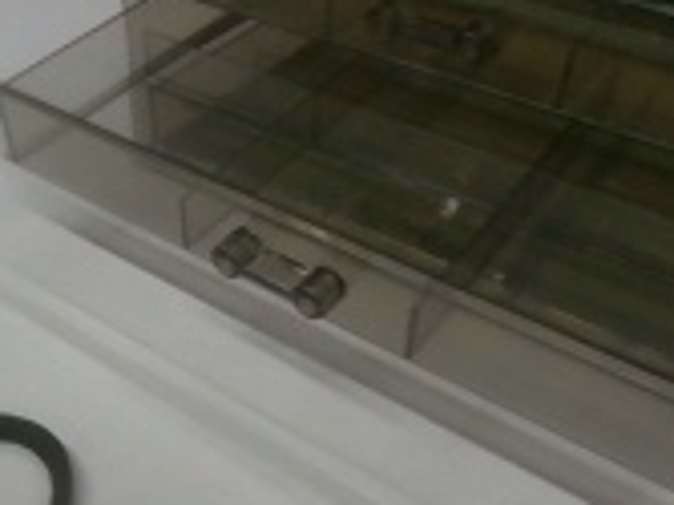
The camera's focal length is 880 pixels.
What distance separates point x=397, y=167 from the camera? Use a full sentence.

Along the camera's viewing axis, point x=397, y=167 is 275 mm out.

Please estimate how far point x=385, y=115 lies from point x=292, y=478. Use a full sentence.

distance from point x=385, y=115 to point x=292, y=478 is roughly 111 mm

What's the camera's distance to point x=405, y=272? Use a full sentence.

The depth at point x=405, y=272 is 205 mm.

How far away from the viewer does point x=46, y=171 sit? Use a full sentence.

Along the camera's viewing axis, point x=46, y=171 is 265 mm out.

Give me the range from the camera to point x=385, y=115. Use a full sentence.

The camera sees point x=385, y=115 at a depth of 269 mm.

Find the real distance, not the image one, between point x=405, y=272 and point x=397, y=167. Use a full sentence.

The real-world distance between point x=405, y=272 and point x=397, y=167 is approximately 77 mm.

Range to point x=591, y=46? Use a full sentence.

From the viewpoint of this photo, point x=591, y=46 is 226 mm away.

